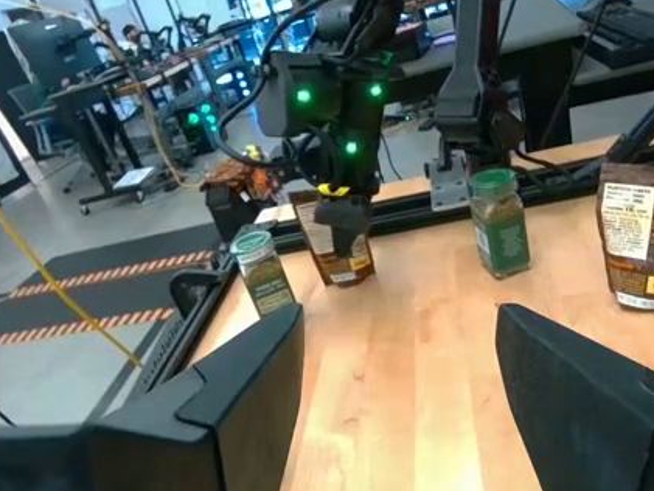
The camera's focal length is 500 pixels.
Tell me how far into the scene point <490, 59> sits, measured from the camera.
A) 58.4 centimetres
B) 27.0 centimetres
A) 58.4 centimetres
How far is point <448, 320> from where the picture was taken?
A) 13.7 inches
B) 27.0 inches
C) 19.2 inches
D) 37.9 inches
C) 19.2 inches
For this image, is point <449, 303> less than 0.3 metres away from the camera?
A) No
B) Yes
A) No
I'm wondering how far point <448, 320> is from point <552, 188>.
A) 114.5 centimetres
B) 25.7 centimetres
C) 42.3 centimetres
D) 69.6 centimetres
B) 25.7 centimetres
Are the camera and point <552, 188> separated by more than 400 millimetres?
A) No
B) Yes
B) Yes
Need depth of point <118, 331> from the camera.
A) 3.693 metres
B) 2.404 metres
B) 2.404 metres
